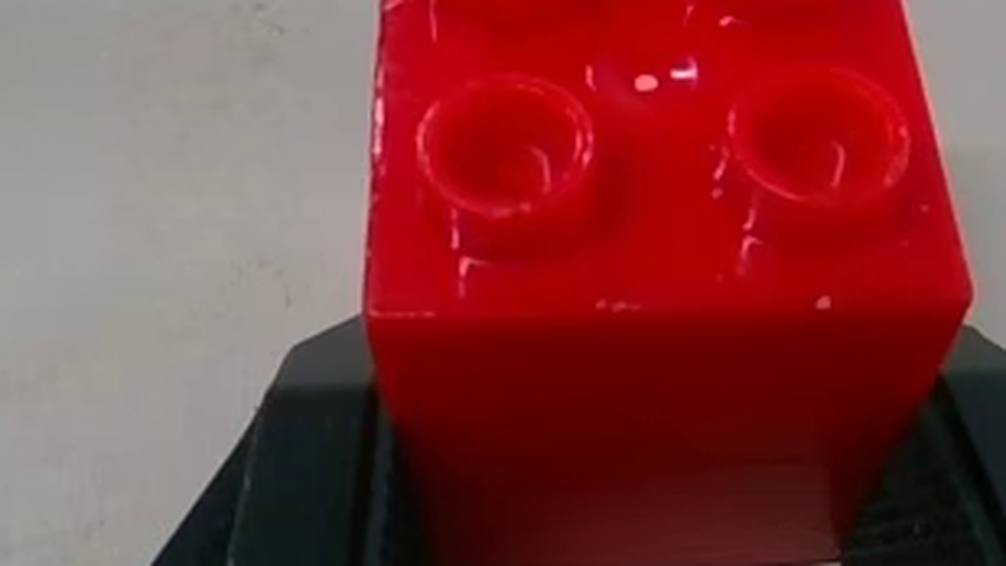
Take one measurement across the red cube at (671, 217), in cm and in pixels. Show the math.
Actual size ≈ 3.1 cm
Edges: (370, 226), (952, 209)
Size in the image = √((952 - 370)² + (226 - 209)²) = 582 px
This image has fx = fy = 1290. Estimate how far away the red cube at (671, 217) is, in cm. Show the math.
Distance = focal length × actual size / size in the image = 1290 × 3.1 / 582 = 6.9 cm
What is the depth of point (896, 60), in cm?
7.4
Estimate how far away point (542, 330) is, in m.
0.067
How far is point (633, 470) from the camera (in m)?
0.077
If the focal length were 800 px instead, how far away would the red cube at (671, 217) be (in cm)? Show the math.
Distance = focal length × actual size / size in the image = 800 × 3.1 / 582 = 4.3 cm
